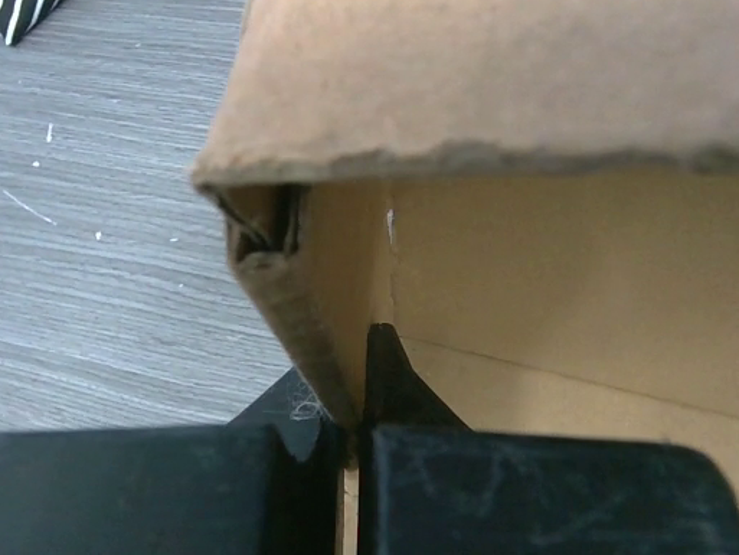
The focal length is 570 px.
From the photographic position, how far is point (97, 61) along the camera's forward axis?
0.28 metres

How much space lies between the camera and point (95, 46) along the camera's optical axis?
0.29 m

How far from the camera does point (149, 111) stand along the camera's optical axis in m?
0.27

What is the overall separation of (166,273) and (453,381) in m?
0.13

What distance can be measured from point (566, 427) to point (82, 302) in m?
0.20

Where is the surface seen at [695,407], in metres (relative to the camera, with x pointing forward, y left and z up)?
(0.200, -0.114, -0.045)

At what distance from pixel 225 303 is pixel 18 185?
0.411 ft

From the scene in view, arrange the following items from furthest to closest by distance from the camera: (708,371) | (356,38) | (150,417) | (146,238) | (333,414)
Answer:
(146,238) > (150,417) > (708,371) > (333,414) > (356,38)

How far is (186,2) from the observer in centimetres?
29.1

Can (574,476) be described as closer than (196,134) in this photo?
Yes

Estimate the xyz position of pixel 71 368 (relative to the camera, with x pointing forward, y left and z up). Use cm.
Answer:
(23.1, 12.4, -3.8)

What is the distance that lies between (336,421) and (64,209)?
0.732 ft

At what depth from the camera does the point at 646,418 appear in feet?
0.66

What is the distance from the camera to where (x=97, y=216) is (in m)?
0.25

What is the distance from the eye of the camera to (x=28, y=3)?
28.5cm

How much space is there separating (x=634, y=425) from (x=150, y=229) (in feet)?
0.69

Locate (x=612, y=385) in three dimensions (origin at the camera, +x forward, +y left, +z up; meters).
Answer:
(0.204, -0.087, -0.039)

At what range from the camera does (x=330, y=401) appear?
0.280ft

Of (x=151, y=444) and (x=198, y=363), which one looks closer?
(x=151, y=444)

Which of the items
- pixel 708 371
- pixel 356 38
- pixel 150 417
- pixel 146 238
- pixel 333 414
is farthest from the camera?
pixel 146 238

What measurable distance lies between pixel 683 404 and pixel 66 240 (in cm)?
26.0

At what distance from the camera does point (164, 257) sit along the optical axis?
24.4 centimetres

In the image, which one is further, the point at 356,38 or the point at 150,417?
the point at 150,417
